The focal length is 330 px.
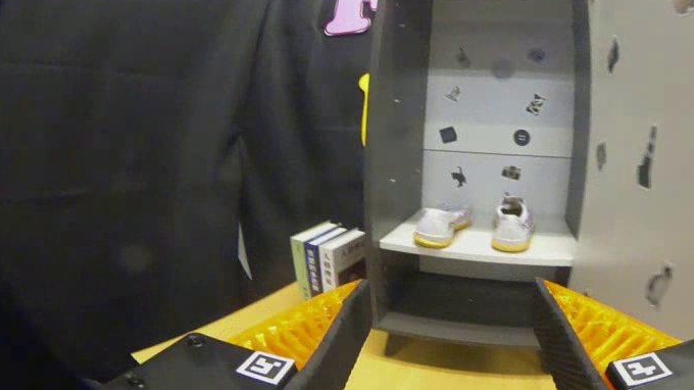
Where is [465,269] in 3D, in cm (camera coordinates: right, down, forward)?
(27.9, 21.5, 77.1)

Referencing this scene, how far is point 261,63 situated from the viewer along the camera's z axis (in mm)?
1132

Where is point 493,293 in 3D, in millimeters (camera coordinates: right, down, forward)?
(305, 262, 667)

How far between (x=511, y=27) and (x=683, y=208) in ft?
2.31

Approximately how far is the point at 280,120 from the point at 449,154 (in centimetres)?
62.3

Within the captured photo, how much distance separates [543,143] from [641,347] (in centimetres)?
70.7

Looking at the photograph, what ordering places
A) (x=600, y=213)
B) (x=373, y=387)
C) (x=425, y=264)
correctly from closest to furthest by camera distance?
(x=600, y=213) < (x=373, y=387) < (x=425, y=264)

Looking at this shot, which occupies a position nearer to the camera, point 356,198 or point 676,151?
point 676,151

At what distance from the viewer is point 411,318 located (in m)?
0.62

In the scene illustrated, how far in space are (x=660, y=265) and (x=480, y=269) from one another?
0.61 m

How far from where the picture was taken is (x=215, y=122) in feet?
3.58

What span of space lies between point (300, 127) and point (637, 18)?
1.01 metres

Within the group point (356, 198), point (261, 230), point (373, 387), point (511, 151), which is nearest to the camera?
point (373, 387)

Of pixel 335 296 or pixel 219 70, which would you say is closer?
pixel 335 296

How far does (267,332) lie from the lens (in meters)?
0.11

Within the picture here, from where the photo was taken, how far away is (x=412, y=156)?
0.72 m

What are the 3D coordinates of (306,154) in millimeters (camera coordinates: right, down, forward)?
(-137, -146, 1101)

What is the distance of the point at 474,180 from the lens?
0.74m

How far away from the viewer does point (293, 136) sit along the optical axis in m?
1.12

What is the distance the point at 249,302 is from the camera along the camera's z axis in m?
1.27

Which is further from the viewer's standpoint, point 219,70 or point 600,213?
point 219,70

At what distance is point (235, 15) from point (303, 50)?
1.194 ft

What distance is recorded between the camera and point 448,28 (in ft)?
2.33
